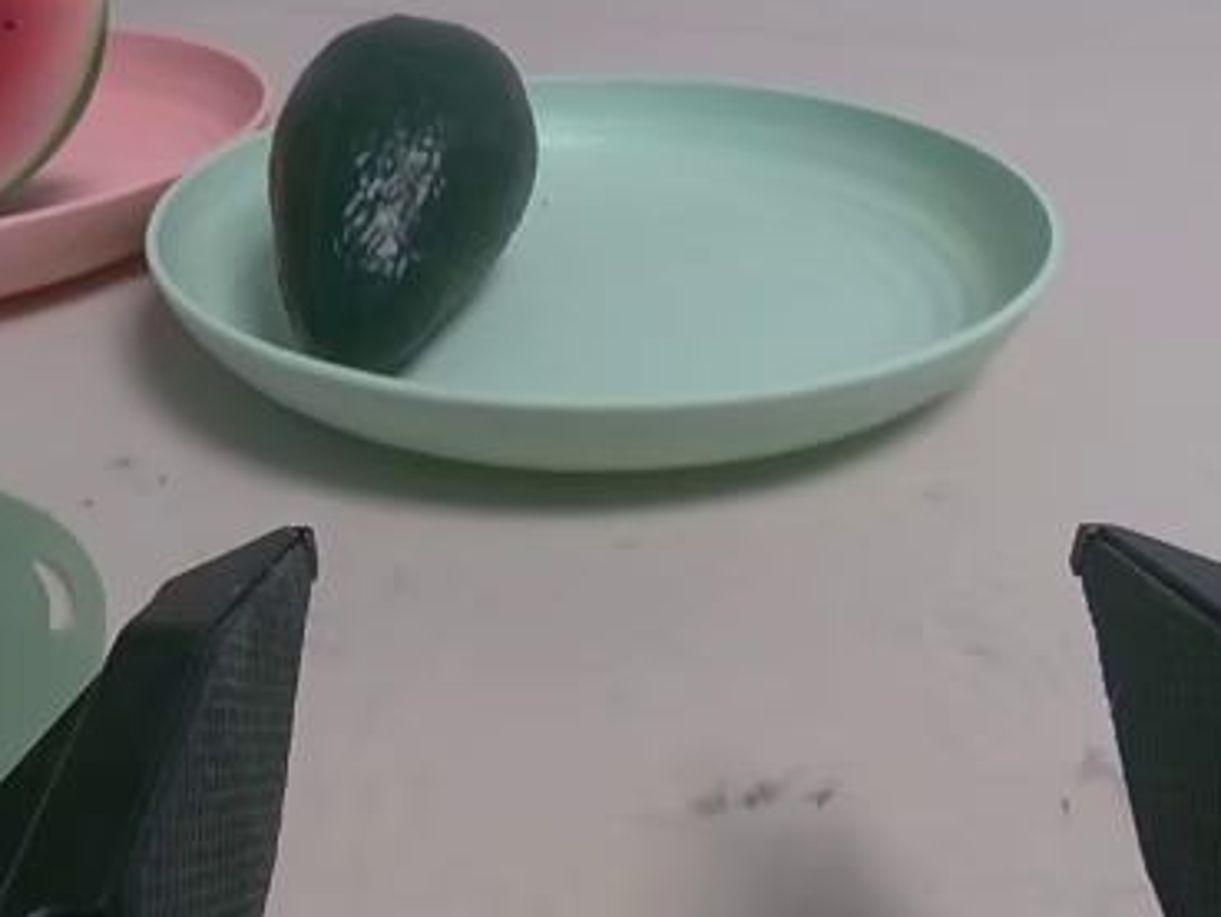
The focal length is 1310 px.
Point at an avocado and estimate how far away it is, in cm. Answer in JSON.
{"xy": [398, 183], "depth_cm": 24.5}
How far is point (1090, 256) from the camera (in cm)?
31.9
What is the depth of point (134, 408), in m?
0.257
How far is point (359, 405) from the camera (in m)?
0.220
